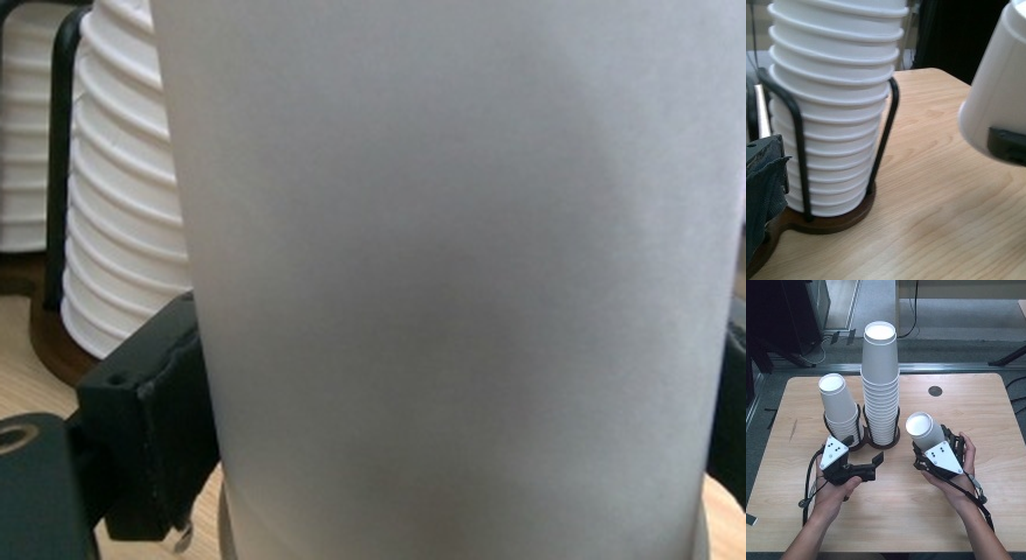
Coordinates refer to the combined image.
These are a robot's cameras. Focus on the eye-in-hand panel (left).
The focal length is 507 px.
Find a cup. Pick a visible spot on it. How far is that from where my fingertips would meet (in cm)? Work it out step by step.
Where the fingertips would meet: at (445, 318), depth ~ 11.2 cm
Cup: at (451, 255), depth ~ 4.8 cm
Ahead = object depth - fingertip depth = 4.8 - 11.2 = -6.4 cm
Right of the fingertips ~ -0.5 cm
Down from the fingertips ~ -1.1 cm
Straight-line distance = sqrt(ahead**2 + right**2 + down**2) = sqrt((-6.4)**2 + (-0.5)**2 + (-1.1)**2) = 6.5 cm
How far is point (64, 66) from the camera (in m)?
0.170
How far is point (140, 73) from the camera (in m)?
0.147
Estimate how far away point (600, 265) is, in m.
0.049
